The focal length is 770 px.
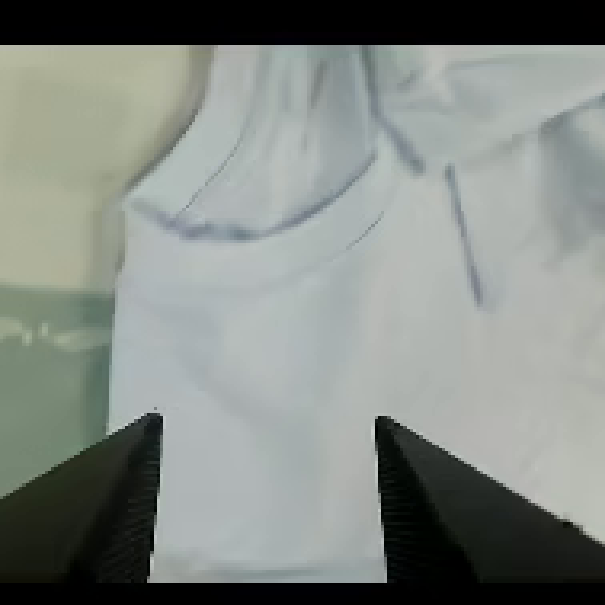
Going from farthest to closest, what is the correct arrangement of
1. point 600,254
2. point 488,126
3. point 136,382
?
point 600,254 → point 488,126 → point 136,382

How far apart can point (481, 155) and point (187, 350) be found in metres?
0.179

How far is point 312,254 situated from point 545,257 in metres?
0.168

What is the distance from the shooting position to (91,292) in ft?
0.919

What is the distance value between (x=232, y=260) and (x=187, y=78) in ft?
0.241

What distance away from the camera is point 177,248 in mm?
297

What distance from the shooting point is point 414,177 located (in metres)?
0.363

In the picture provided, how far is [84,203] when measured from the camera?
27.0cm

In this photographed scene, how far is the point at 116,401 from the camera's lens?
29.9cm

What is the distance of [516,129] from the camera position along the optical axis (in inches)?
15.54

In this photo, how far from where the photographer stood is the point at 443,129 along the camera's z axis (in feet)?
1.196

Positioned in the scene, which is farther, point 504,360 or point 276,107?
point 504,360

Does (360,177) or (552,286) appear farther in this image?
(552,286)

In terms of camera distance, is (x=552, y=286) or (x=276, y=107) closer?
(x=276, y=107)

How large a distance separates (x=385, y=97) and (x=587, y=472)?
337mm

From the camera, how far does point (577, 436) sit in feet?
1.712

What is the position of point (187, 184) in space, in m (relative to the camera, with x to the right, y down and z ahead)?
(-0.044, -0.045, 0.292)

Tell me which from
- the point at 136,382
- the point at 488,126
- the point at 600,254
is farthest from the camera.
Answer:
the point at 600,254

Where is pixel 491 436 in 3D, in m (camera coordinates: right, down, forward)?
(0.113, 0.080, 0.460)

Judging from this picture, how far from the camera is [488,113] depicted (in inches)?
14.93

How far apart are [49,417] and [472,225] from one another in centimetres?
22.8

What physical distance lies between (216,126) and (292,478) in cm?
17.2

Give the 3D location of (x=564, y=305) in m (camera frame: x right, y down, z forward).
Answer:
(0.157, 0.002, 0.466)
